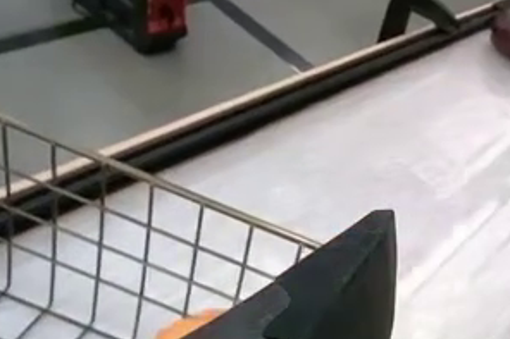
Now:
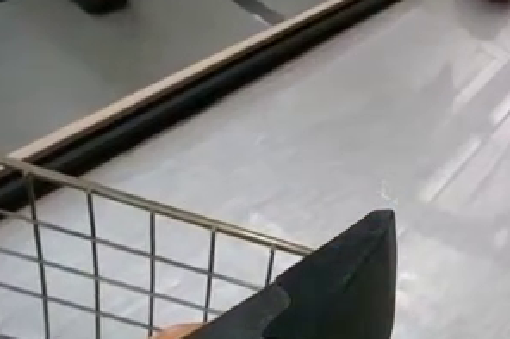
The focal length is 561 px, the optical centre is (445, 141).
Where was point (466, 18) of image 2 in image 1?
[488, 74]
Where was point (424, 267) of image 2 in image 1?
[433, 292]
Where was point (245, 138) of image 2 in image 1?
[280, 163]
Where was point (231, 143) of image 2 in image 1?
[268, 167]
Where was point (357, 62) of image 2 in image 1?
[386, 105]
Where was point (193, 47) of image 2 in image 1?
[231, 90]
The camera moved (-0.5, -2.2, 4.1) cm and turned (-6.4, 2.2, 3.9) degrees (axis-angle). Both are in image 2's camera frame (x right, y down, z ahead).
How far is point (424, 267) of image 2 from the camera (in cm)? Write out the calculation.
In image 1: (433, 292)
Lens distortion: small
Corrected for the turn = (433, 292) rotated by (6.4, -2.2, -3.9) degrees = (420, 228)
Parallax in y = 228 - 267 = -39 px
Pixels from centre = 228 - 141 = 87 px
Depth = (focal length * move down - pixels from centre * move ahead) / parallax = (561 * (-2.2) - 87 * 4.1) / (-39) = (-1234.2 - 356.7) / (-39) = -1590.9 / (-39) = 40.8 cm
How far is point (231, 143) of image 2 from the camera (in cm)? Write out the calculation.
In image 1: (268, 167)
Lens distortion: small
Corrected for the turn = (268, 167) rotated by (6.4, -2.2, -3.9) degrees = (244, 117)
Parallax in y = 117 - 143 = -26 px
Pixels from centre = 117 - 141 = -24 px
Depth = (focal length * move down - pixels from centre * move ahead) / parallax = (561 * (-2.2) - (-24) * 4.1) / (-26) = (-1234.2 - (-98.4)) / (-26) = -1135.8 / (-26) = 43.7 cm
